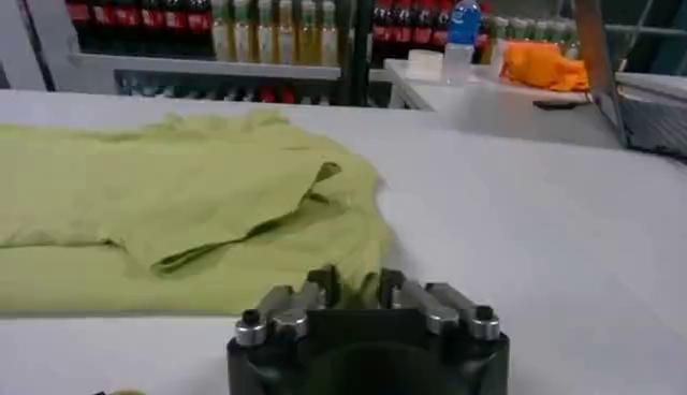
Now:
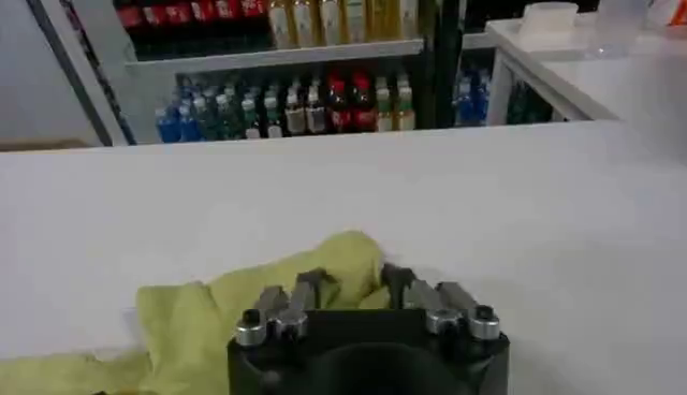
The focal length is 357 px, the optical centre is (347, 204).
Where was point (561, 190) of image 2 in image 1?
[383, 132]
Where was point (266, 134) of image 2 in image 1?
hidden
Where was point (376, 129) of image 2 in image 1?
hidden
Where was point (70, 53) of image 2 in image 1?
out of view
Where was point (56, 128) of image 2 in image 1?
out of view
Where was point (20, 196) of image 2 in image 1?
out of view
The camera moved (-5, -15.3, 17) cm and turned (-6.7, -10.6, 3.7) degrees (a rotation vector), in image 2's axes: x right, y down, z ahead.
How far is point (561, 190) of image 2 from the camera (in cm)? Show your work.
In image 1: (383, 132)
Lens distortion: small
Corrected for the turn = (383, 132) rotated by (6.7, 10.6, -3.7) degrees = (448, 79)
Parallax in x = 448 - 561 = -113 px
Pixels from centre = 448 - 347 = 101 px
Depth = (focal length * move right - pixels from centre * move ahead) / parallax = (357 * (-5) - 101 * 17) / (-113) = (-1785 - 1717) / (-113) = -3502 / (-113) = 31.0 cm
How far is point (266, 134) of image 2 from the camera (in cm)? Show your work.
In image 1: hidden, so can't triangulate
Depth: about 119.4 cm
